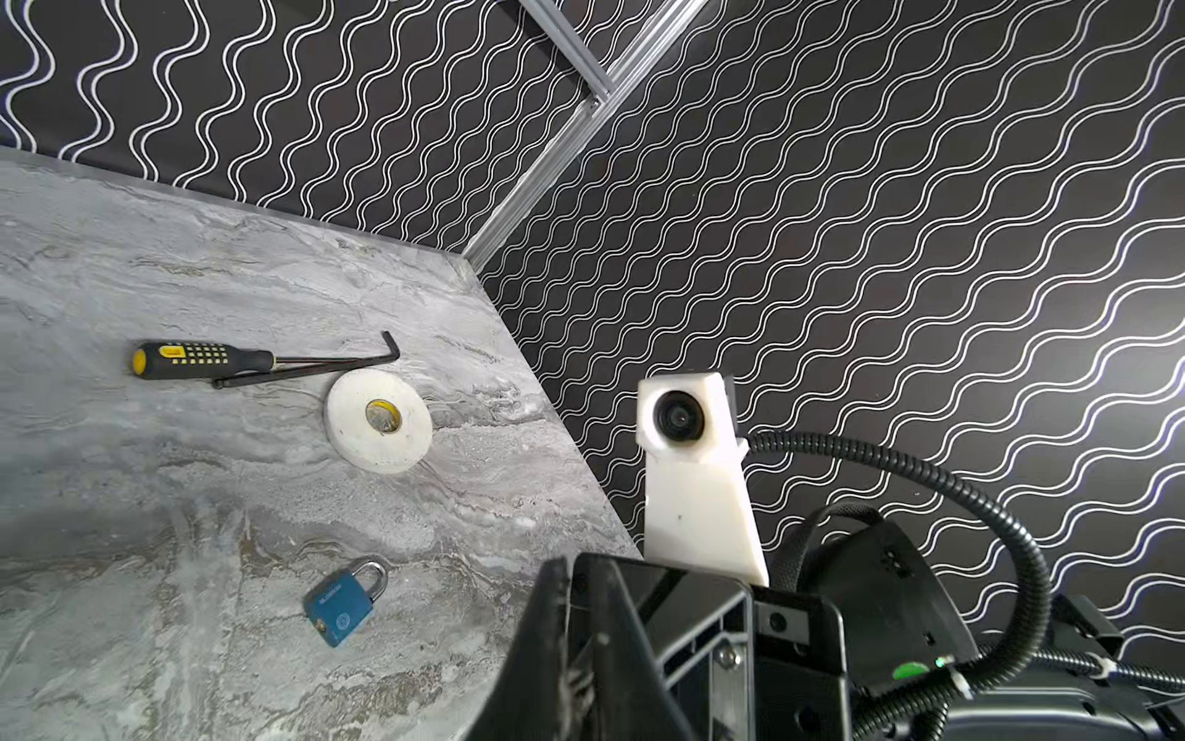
[request] If claim one is that the white tape roll is narrower than the blue padlock and claim two is that the white tape roll is wider than the blue padlock, which is mistaken, claim two or claim one?
1. claim two
2. claim one
[reply] 2
[request] Is the arm more likely to bump nearby things while moving the blue padlock than while moving the white tape roll?
1. yes
2. no
[reply] 2
[request] Which is nearer to bumping into the bottom border of the picture: the white tape roll or the blue padlock?
1. the white tape roll
2. the blue padlock
[reply] 2
[request] Which direction of camera yaw, right or left, would bring the blue padlock closer to the middle of the image?
1. left
2. right
[reply] 1
[request] Which half of the frame is the better place to drop a tool that must not touch the white tape roll, right or left?
1. left
2. right
[reply] 2
